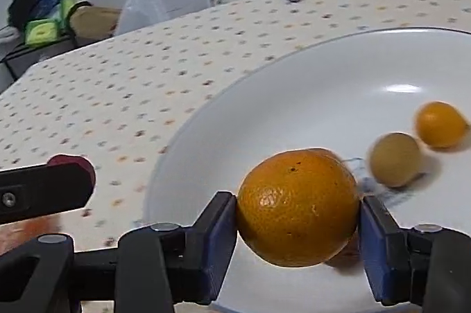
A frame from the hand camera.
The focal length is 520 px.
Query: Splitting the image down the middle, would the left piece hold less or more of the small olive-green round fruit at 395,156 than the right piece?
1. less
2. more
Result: 1
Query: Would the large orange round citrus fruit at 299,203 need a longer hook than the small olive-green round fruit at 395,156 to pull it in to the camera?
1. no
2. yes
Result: 1
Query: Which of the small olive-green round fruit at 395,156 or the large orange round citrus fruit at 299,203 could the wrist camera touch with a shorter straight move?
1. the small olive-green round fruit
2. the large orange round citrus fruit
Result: 2
